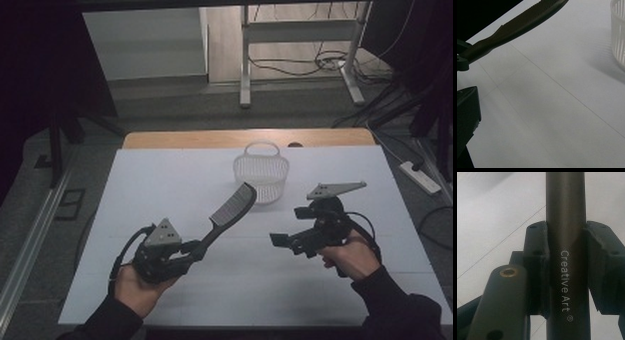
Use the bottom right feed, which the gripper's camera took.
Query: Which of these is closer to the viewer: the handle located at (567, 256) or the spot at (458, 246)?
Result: the handle located at (567, 256)
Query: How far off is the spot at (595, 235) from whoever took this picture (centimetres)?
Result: 9.7 centimetres
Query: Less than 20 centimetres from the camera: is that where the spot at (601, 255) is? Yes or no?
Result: yes
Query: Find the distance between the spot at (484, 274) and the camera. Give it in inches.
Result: 8.7 inches
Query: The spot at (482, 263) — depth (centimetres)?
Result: 22.7 centimetres
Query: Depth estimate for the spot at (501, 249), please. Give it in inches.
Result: 9.3 inches
